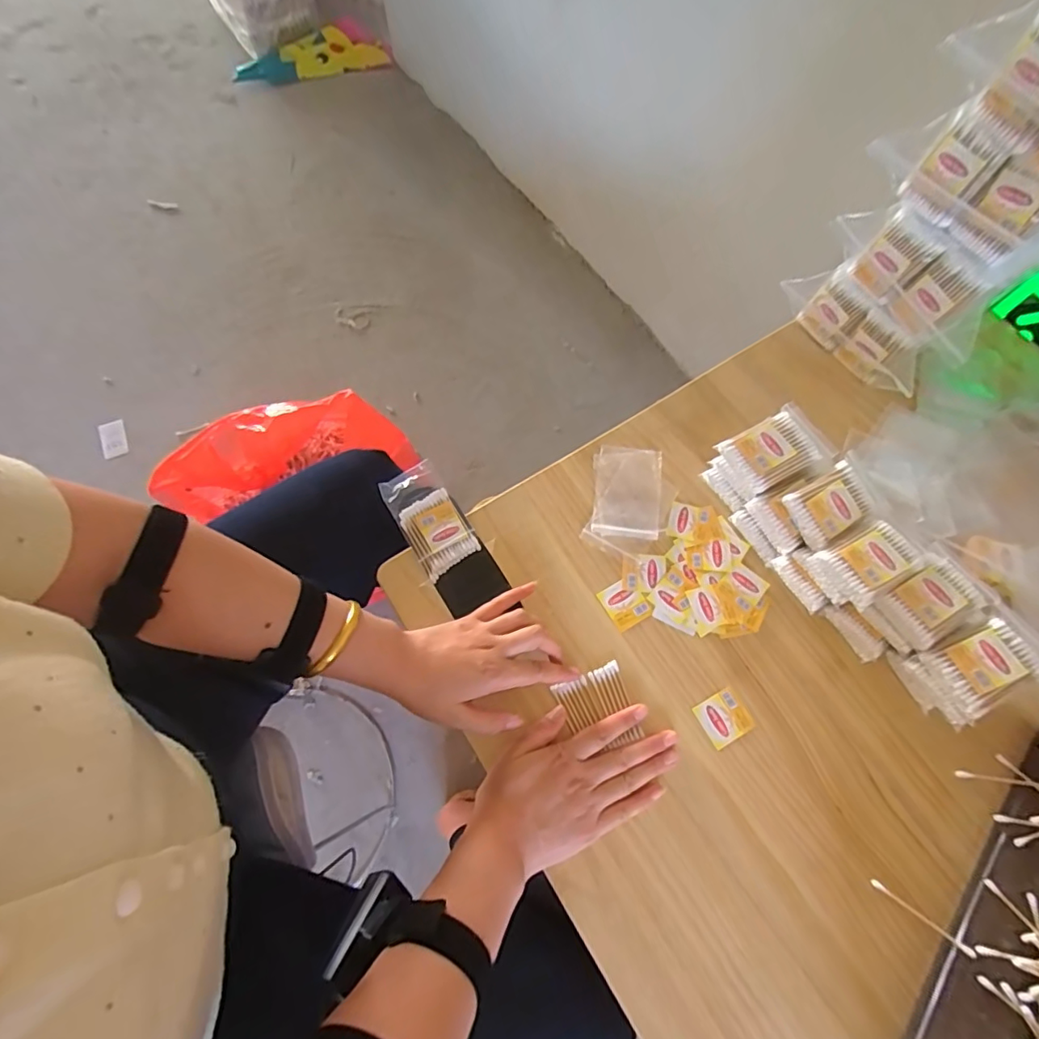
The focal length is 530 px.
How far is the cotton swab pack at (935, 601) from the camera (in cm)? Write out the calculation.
Edge pixels: (897, 634), (972, 585)
Real span: about 7.6 cm
Span in pixels = sqrt((972 - 897)^2 + (634 - 585)^2) = 90 px
Depth = focal length * real span / span in pixels = 530 * 7.6 / 90 = 44.8 cm
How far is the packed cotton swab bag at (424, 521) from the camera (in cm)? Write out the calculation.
Edge pixels: (404, 471), (457, 563)
Real span: about 10.8 cm
Span in pixels = sqrt((457 - 404)^2 + (563 - 471)^2) = 106 px
Depth = focal length * real span / span in pixels = 530 * 10.8 / 106 = 54.0 cm
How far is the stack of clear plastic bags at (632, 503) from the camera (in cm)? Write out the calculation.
Edge pixels: (627, 447), (627, 560)
Real span: about 11.6 cm
Span in pixels = 560 - 447 = 113 px
Depth = focal length * real span / span in pixels = 530 * 11.6 / 113 = 54.4 cm
